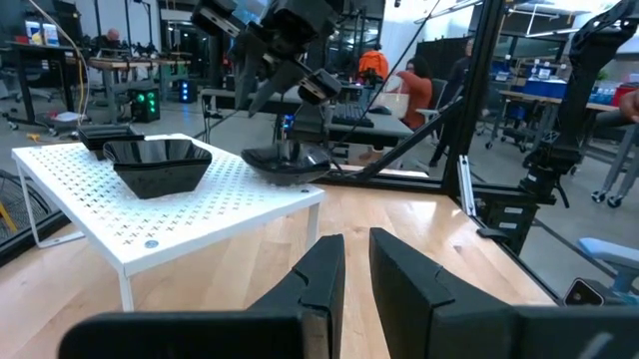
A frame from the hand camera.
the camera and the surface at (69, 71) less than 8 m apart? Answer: Yes.
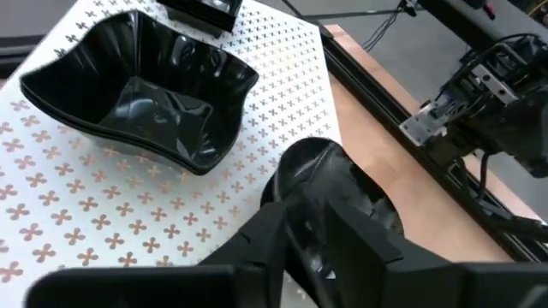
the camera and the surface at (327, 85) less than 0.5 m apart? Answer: Yes.
